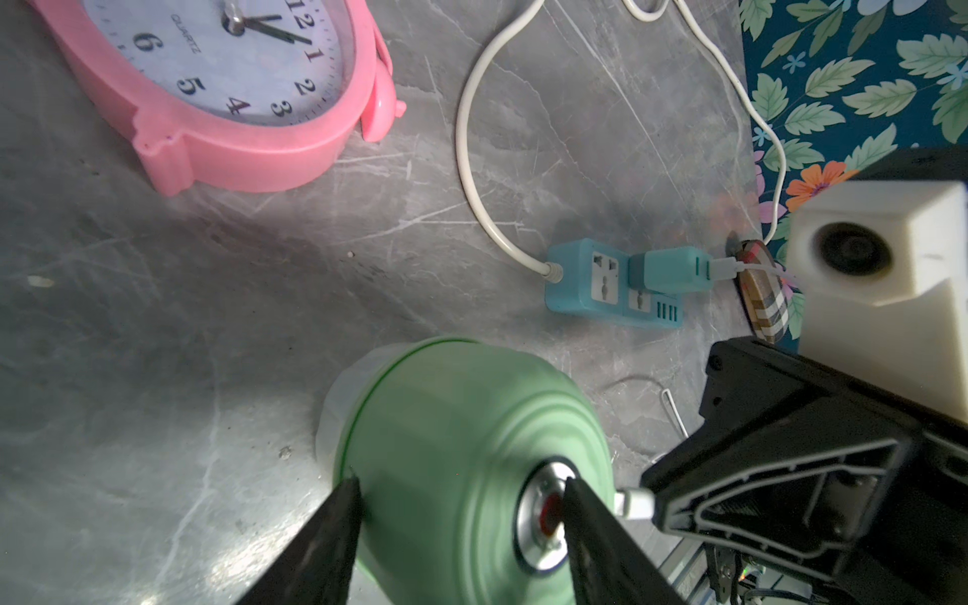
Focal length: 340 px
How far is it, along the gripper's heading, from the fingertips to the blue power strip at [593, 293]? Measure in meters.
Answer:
Along where the gripper points, the separation between its tips and the blue power strip at [593, 293] is 0.162 meters.
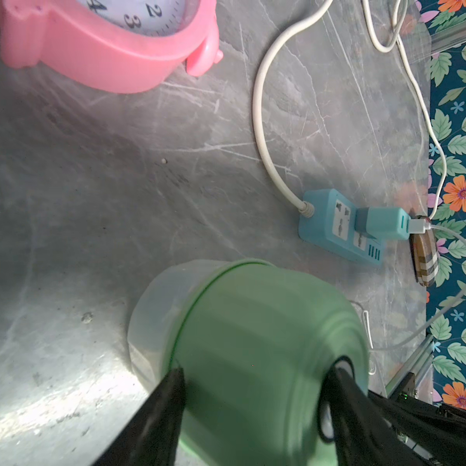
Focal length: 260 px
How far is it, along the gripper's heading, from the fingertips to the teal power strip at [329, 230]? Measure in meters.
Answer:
Along where the gripper points, the separation between its tips and the teal power strip at [329, 230] is 0.166 meters.
